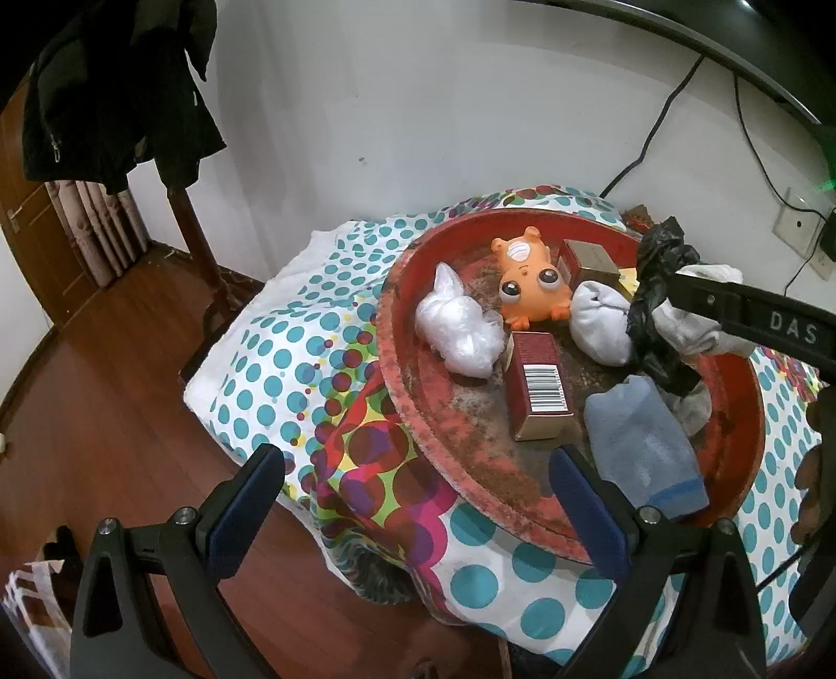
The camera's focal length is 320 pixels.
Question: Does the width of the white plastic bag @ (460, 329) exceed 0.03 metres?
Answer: Yes

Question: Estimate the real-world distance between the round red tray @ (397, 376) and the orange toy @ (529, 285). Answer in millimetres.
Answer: ~120 millimetres

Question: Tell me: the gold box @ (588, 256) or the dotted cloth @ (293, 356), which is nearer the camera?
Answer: The gold box

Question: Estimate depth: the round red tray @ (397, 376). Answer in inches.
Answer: ~6.6 inches

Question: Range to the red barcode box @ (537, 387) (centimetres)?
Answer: ~17.2 centimetres

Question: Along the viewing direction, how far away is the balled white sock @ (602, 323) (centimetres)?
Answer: ~19.0 centimetres

